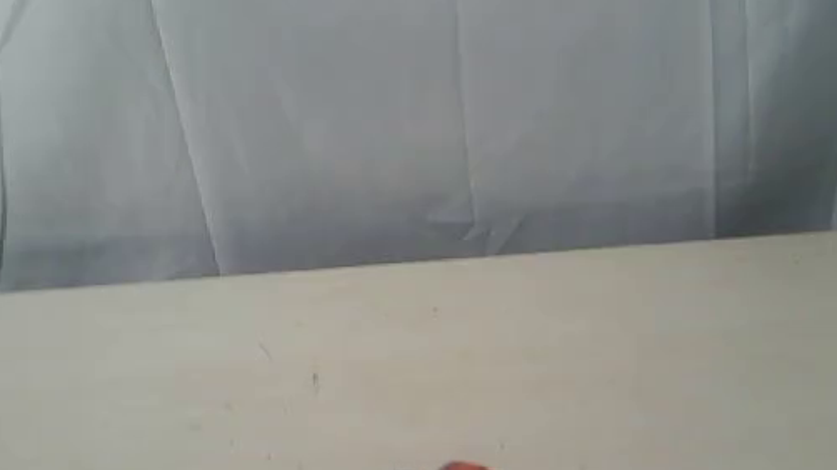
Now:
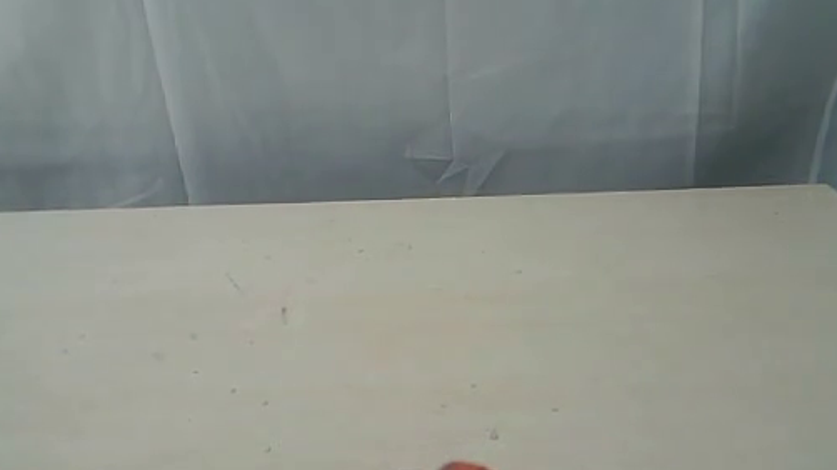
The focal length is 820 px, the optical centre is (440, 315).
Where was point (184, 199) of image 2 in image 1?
[215, 270]
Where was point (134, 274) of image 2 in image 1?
[167, 347]
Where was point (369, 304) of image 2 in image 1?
[395, 368]
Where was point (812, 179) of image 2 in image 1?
[834, 226]
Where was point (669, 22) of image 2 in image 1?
[679, 83]
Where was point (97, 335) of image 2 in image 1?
[132, 408]
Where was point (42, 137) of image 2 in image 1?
[79, 219]
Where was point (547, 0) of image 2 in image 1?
[559, 68]
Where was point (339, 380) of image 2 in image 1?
[367, 445]
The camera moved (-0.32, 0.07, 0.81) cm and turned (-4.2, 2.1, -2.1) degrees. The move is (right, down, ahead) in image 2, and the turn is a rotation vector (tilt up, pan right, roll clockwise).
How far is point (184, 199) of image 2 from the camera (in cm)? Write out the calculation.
In image 1: (215, 270)
Lens distortion: small
With the camera's turn undone = (215, 270) rotated by (4.2, -2.1, 2.1) degrees = (184, 200)
Shift in y = 200 - 199 = 1 px, too small to triangulate
Depth by eye: about 75.6 cm
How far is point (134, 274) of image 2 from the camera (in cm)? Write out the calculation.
In image 1: (167, 347)
Lens distortion: small
With the camera's turn undone = (167, 347) rotated by (4.2, -2.1, 2.1) degrees = (133, 276)
Shift in y = 276 - 274 = 2 px, too small to triangulate
Depth by eye: about 56.4 cm
